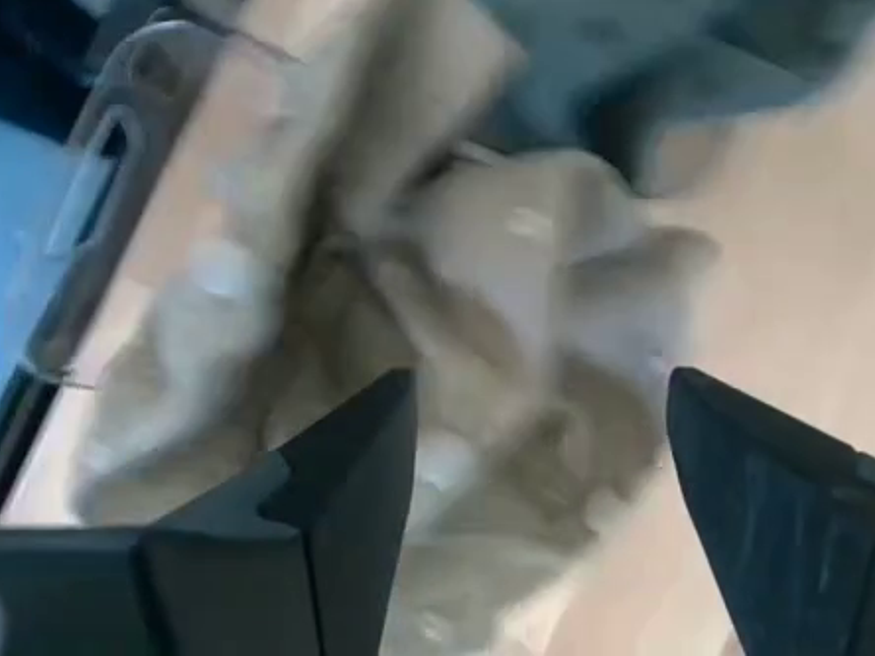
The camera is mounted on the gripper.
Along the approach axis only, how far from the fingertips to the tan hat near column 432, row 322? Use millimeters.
103 mm

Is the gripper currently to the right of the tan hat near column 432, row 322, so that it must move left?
Yes

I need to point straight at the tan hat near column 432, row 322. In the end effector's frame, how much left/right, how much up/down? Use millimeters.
22 mm to the left, then 26 mm down

